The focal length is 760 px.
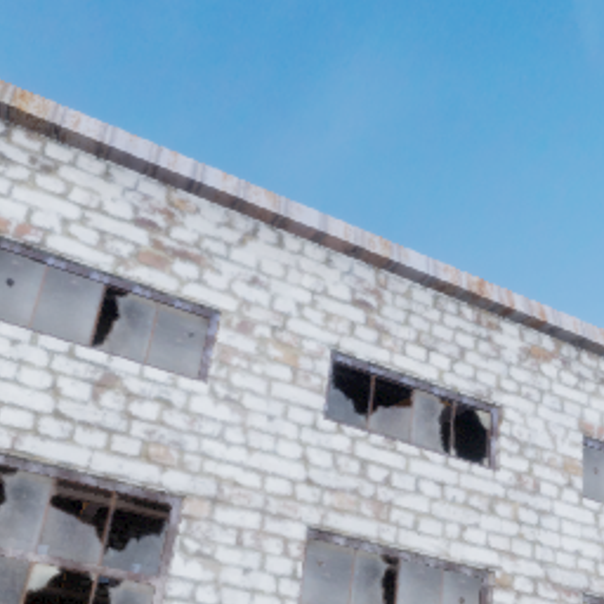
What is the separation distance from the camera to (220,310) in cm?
1003

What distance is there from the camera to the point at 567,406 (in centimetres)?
1184

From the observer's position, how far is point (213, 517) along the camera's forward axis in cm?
871

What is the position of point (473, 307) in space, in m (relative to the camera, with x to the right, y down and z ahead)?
(2.68, 0.17, 11.90)

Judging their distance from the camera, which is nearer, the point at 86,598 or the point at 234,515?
the point at 234,515

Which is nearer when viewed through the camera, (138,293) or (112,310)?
(138,293)

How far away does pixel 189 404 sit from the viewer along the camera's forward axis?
9251mm

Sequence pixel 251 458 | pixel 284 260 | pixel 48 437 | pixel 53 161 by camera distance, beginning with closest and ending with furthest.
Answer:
pixel 48 437 < pixel 251 458 < pixel 53 161 < pixel 284 260

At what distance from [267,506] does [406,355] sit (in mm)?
3233

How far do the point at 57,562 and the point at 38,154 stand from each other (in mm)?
5018

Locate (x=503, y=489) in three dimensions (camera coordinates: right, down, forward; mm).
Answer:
(2959, 2765, 10624)

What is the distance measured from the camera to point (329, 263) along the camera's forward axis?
11101 millimetres

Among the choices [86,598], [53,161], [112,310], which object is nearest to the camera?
[53,161]

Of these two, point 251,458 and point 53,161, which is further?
point 53,161

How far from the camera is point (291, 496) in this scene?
9.23 m

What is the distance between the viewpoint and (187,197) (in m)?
10.6

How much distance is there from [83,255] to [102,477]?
9.09ft

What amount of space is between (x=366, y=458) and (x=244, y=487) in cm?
182

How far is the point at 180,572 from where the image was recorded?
8.26 meters

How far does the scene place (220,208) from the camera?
10.7 metres

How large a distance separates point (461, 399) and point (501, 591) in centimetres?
285

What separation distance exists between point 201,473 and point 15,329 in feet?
8.76

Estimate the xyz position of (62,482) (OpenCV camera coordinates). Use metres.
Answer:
(-2.89, 2.22, 8.98)
